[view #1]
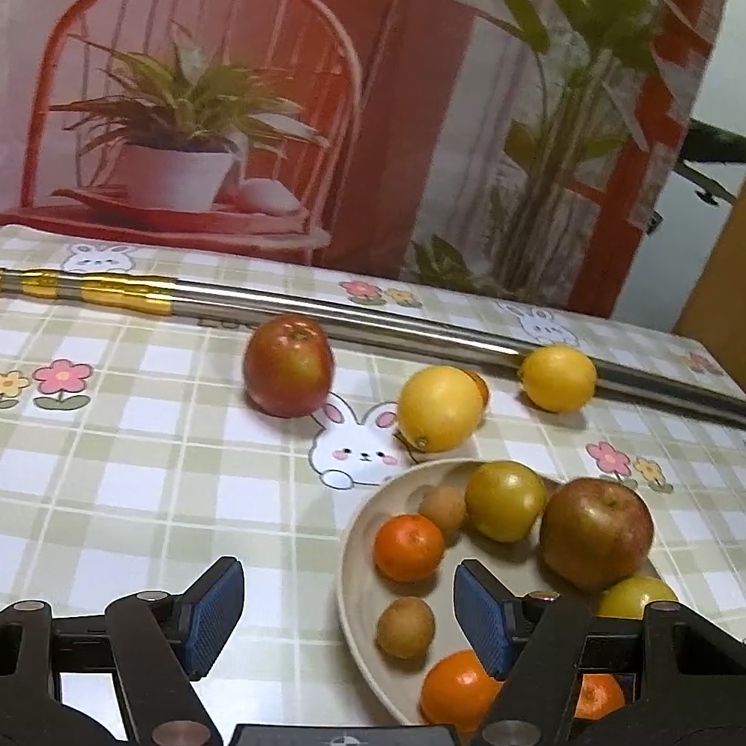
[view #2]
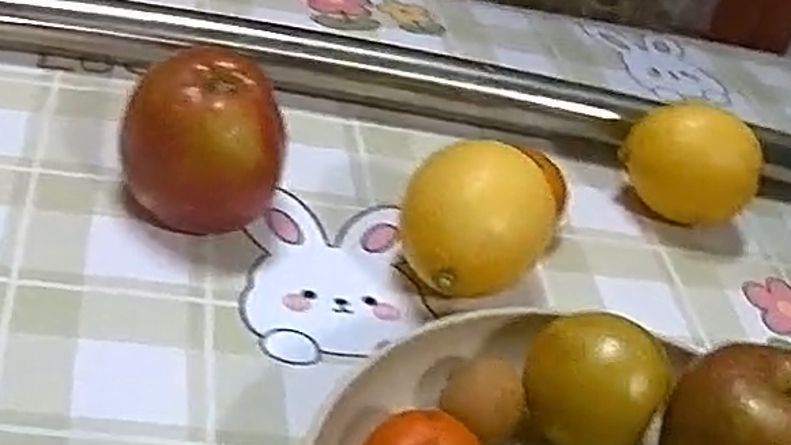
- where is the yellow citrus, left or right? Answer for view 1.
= right
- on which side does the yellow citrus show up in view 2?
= right
